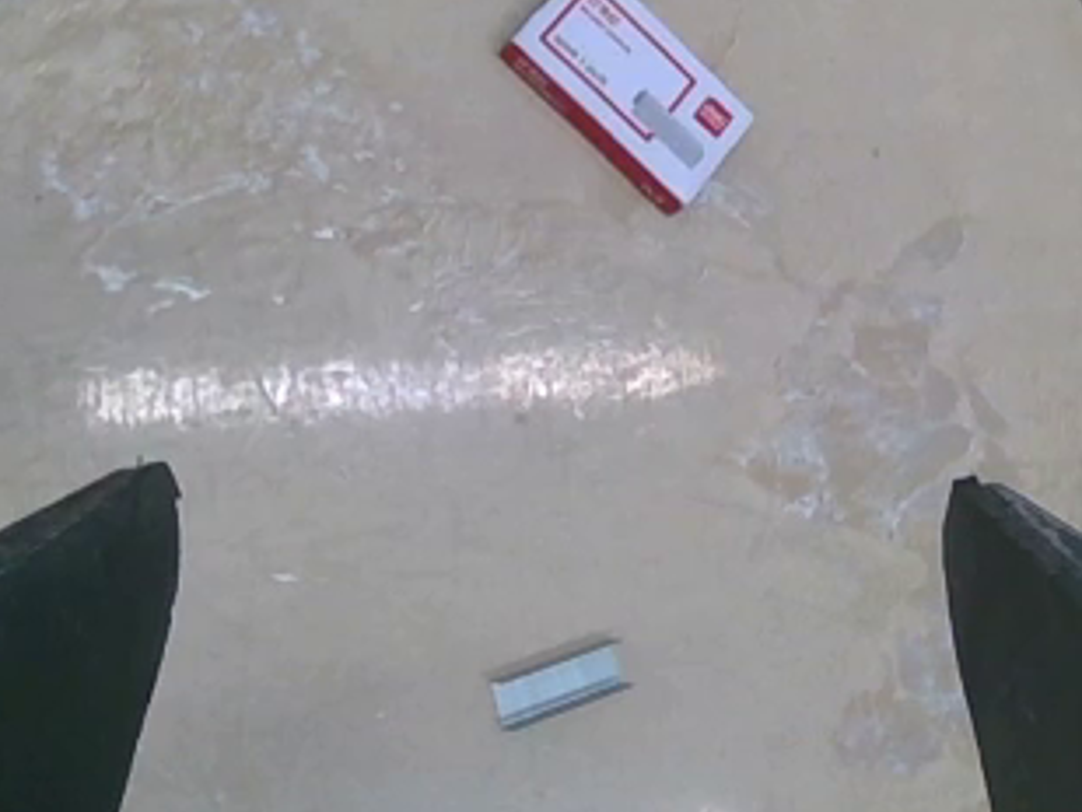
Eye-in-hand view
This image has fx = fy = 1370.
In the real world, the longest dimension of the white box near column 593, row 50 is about 6.7 cm.
